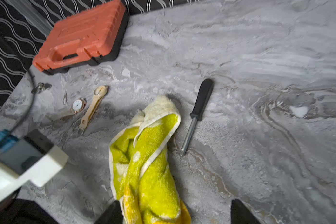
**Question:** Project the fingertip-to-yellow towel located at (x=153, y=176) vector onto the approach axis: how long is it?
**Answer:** 106 millimeters

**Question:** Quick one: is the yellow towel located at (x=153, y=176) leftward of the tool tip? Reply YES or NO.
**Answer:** YES

